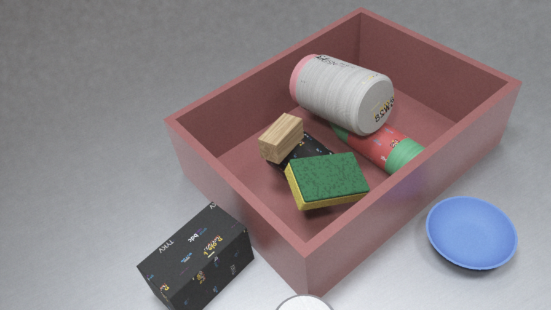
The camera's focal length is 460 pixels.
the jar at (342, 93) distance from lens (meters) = 0.616
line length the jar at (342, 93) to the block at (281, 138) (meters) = 0.103
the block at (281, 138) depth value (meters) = 0.607
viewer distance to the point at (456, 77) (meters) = 0.699
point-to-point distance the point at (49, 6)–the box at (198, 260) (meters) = 0.941
